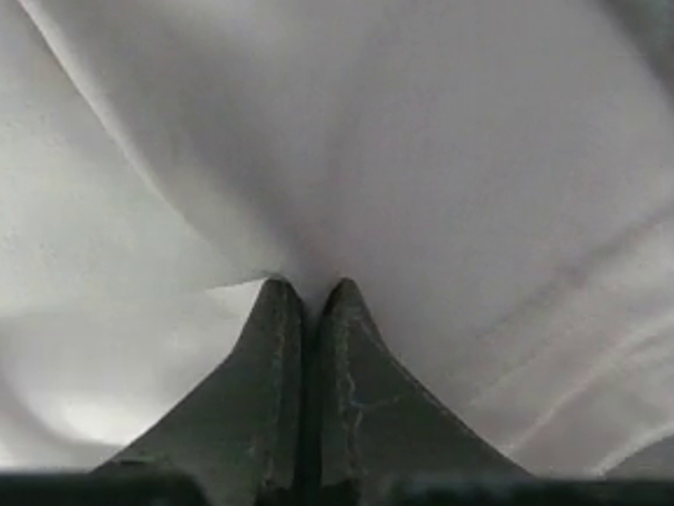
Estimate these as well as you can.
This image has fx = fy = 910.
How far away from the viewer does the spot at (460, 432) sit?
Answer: about 8.8 cm
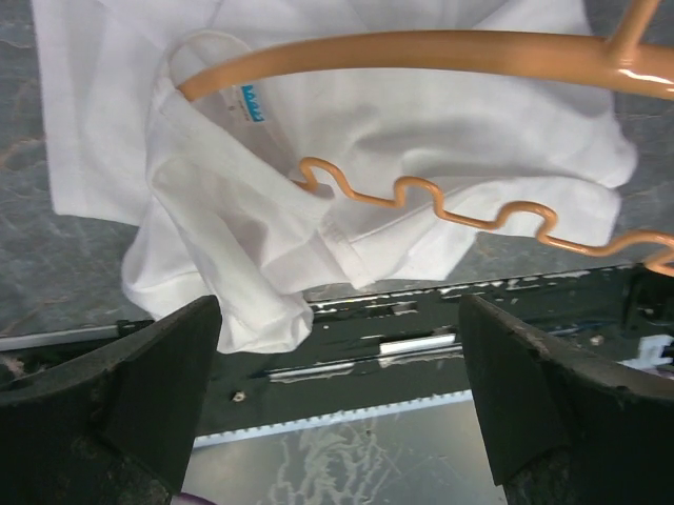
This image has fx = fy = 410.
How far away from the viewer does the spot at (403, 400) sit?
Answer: about 38.8 cm
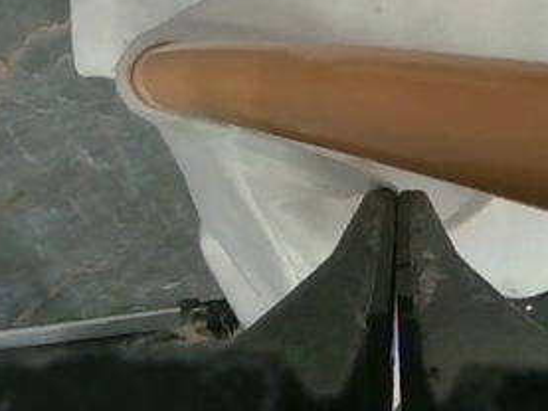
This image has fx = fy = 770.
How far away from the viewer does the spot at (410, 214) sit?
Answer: about 12.7 cm
